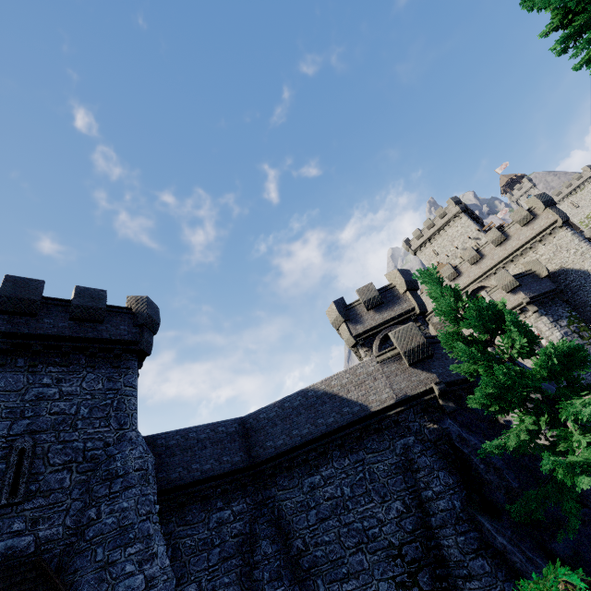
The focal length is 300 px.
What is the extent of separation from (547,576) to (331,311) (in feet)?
60.5

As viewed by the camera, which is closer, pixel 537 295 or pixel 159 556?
pixel 159 556

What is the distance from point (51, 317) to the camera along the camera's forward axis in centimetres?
1338

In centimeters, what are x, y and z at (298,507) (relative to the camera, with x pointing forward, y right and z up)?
(1436, 16, -1030)

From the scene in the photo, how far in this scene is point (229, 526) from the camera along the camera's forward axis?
13969 mm

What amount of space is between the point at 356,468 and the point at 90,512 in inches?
428

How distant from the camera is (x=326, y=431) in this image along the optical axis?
49.2ft

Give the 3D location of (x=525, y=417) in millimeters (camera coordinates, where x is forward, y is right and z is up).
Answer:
(9031, 7042, -3740)

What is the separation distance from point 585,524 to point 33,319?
22.1 metres

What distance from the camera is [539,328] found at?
2609 centimetres

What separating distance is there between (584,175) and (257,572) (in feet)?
346

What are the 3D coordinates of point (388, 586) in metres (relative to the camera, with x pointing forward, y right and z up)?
(11.91, 3.74, -11.74)

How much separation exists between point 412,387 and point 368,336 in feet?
22.1

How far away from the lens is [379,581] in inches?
476

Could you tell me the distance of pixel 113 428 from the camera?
12484 mm

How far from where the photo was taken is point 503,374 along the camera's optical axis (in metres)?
8.61

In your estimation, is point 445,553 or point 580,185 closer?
point 445,553

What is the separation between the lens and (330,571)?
42.0ft

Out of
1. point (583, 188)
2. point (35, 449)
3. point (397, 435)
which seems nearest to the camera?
point (35, 449)

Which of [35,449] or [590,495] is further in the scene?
[35,449]

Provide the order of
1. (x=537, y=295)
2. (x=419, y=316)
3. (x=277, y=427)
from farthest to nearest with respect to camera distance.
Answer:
(x=537, y=295), (x=419, y=316), (x=277, y=427)

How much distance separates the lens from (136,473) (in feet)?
38.4

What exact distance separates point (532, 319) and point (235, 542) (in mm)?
28837
